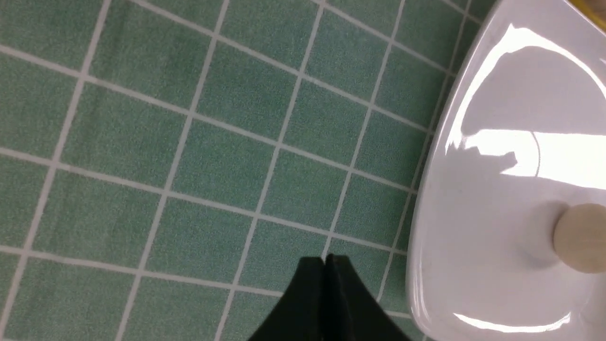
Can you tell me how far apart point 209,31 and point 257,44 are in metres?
0.02

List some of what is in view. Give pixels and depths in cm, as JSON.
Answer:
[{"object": "tan bun", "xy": [580, 237], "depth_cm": 30.7}, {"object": "plate", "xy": [473, 213], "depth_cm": 28.2}]

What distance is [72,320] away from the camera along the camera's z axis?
18.9cm

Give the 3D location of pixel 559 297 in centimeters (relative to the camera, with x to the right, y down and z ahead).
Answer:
(20.1, 9.6, 33.9)

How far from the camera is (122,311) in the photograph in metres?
0.20

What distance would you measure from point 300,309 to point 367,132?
0.18 metres

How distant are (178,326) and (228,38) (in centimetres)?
14.3

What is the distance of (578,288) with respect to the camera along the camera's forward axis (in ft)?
1.15

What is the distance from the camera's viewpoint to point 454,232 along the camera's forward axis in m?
0.28

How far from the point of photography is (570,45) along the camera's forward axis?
30.3 cm

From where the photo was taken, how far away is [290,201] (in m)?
0.23

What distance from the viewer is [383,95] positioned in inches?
10.00

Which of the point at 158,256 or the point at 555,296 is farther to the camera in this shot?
the point at 555,296

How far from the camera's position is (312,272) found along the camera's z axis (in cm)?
10.3

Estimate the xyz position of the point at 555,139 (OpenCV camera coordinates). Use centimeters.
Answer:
(18.3, -2.7, 31.5)

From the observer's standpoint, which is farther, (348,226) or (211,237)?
(348,226)

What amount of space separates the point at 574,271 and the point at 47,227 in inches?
14.46

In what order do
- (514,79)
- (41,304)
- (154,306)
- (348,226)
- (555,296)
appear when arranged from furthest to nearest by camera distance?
(555,296), (514,79), (348,226), (154,306), (41,304)
